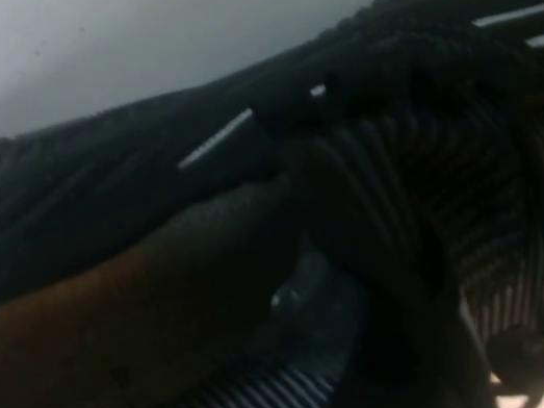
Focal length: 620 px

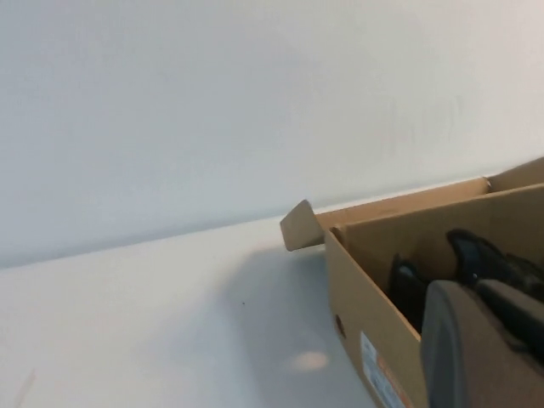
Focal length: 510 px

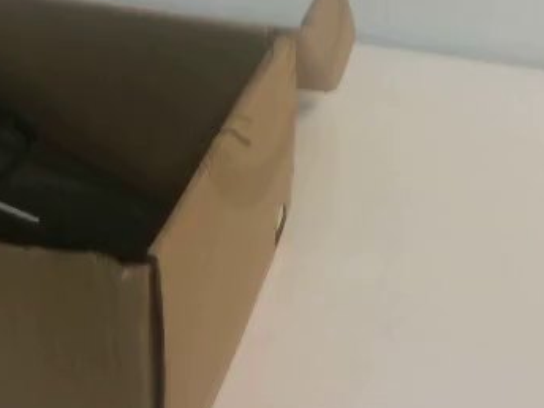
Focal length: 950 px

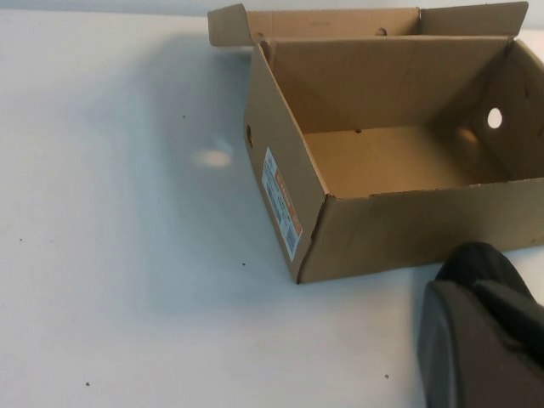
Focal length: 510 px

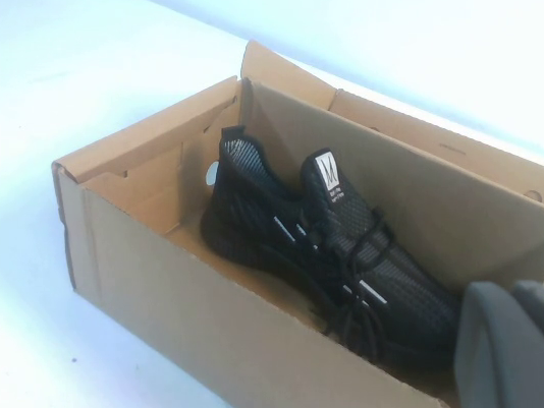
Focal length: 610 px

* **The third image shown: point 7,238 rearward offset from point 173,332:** 10.8 cm.
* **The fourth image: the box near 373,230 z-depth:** 42.9 cm.
